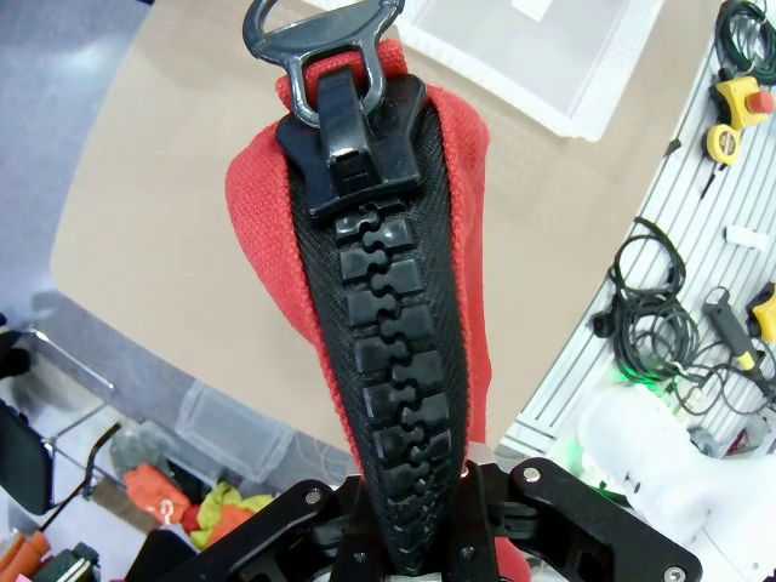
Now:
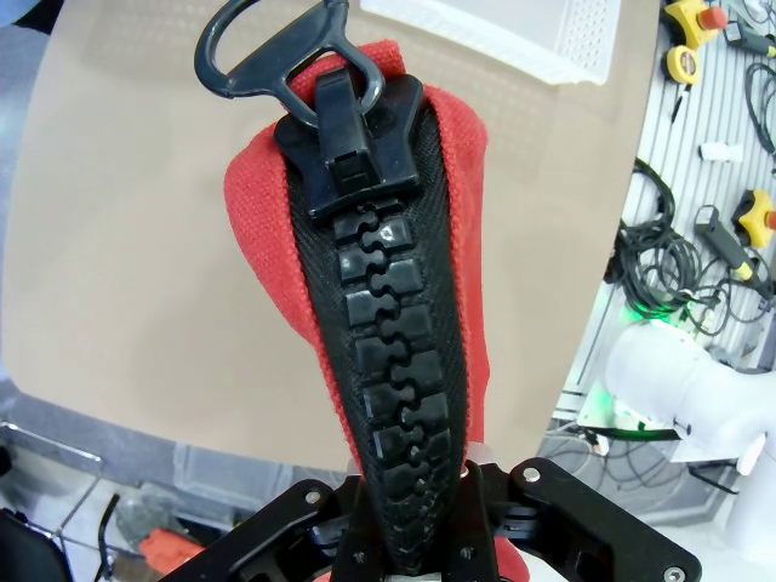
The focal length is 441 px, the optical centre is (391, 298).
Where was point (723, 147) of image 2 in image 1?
[750, 233]
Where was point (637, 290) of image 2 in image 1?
[626, 351]
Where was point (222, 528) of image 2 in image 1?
[206, 481]
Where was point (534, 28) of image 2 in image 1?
[555, 82]
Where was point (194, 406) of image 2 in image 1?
[193, 339]
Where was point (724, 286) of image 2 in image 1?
[720, 371]
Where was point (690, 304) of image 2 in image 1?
[678, 378]
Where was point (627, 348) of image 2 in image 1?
[604, 404]
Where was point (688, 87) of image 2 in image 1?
[722, 167]
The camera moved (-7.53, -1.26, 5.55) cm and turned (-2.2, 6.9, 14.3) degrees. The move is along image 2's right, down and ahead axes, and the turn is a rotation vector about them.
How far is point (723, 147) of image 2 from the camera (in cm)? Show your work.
In image 1: (750, 233)
Lens distortion: too large to triangulate
Depth by eye ≈ 54.2 cm
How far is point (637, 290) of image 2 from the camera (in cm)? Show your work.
In image 1: (626, 351)
Lens distortion: too large to triangulate
Depth by eye ≈ 57.1 cm
